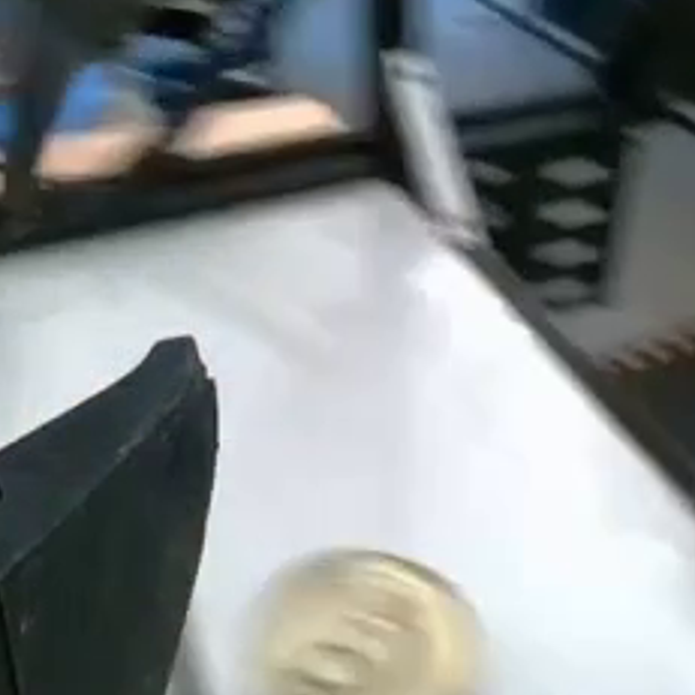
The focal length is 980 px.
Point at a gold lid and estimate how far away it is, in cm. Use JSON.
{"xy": [368, 651], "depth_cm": 37.8}
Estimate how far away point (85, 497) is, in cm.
7.1
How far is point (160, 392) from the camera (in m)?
0.091
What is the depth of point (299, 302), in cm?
65.1
